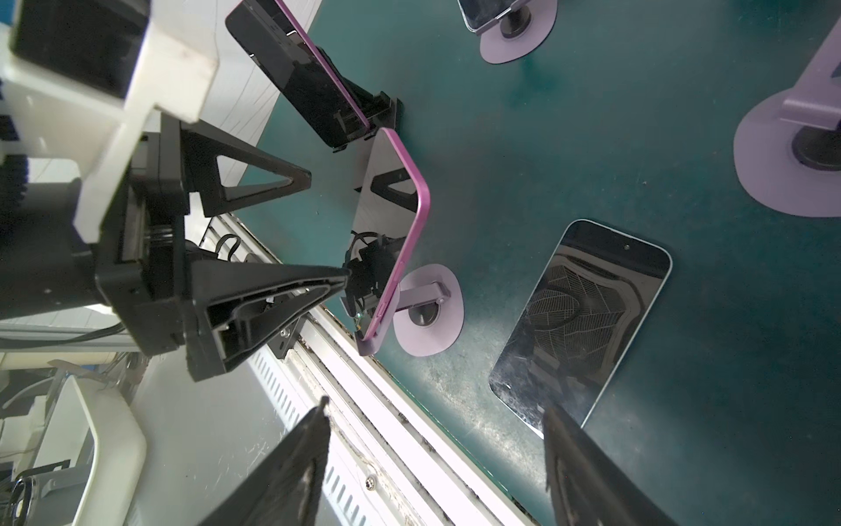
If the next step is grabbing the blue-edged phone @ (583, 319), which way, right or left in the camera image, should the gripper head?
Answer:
right
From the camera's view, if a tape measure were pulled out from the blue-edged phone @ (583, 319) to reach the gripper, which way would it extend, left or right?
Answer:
left
